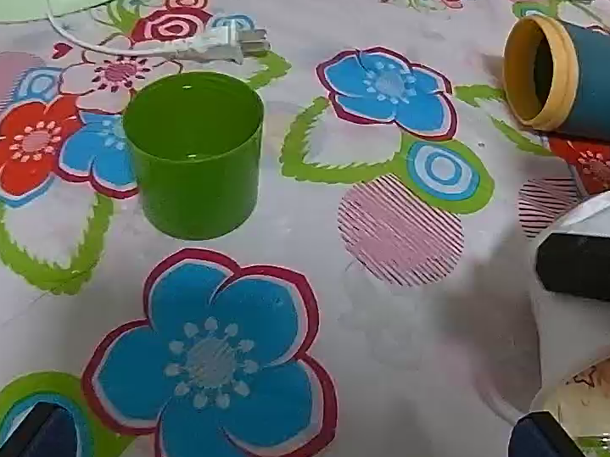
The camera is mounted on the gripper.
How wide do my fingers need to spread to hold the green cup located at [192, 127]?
The physical width of the green cup located at [192, 127] comes out to 0.046m.

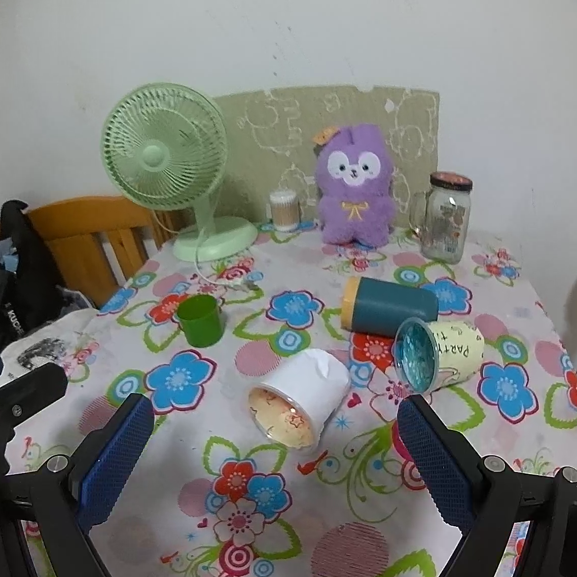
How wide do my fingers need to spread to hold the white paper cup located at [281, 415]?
The physical width of the white paper cup located at [281, 415] comes out to 0.062m.

